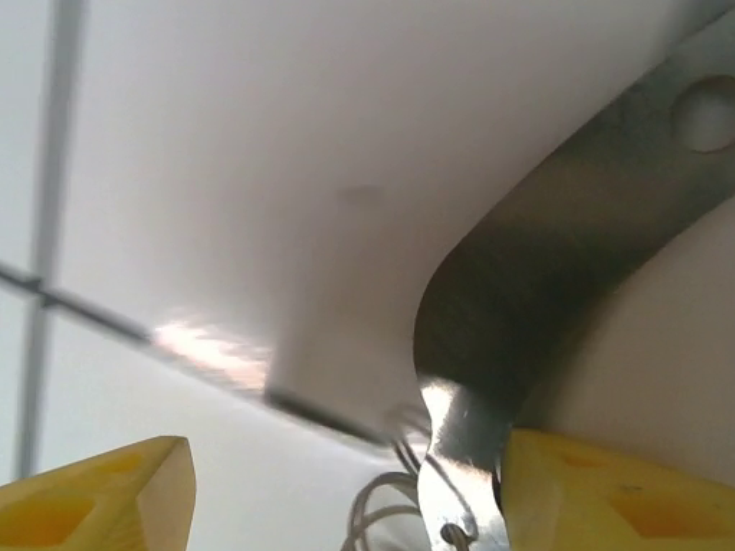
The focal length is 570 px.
Let me check the distance from the spot at [366, 469] to the spot at [670, 301]. [m]
Around 0.06 m.

How far is the spot at [298, 261] from the spot at [157, 387] (m)?
It's about 0.04 m.

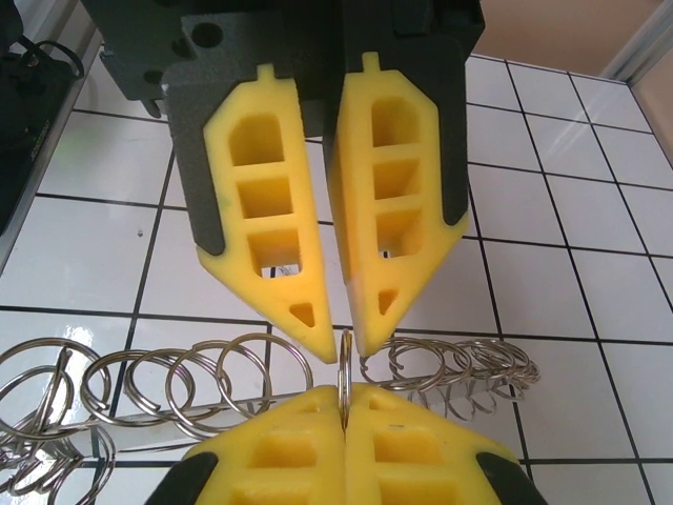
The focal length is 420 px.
Let me check the distance from the spot at [245, 66] to the spot at [162, 289]. [m]
Around 0.27 m.

How far is the spot at [329, 452] from the spot at [486, 298] (m)?
It's about 0.34 m.

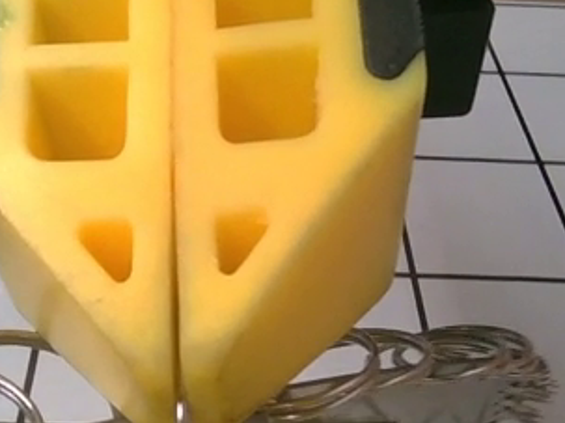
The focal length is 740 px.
Let me check the distance from the spot at [53, 68] to the spot at [73, 343]. [m]
Around 0.03 m.

How far is the spot at [189, 27] from the spot at [416, 274] (m)?
It's about 0.36 m.

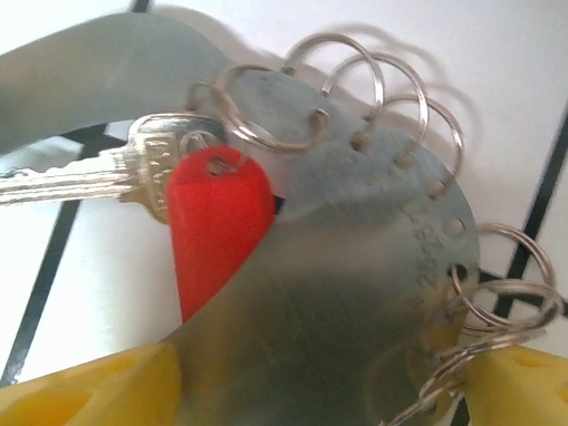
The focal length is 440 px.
Let me check the distance from the spot at [358, 42] to the spot at [262, 5]. [m]
Around 0.02 m.

How far is the spot at [532, 100] from the spot at [566, 294] (m)?
It's about 0.04 m.

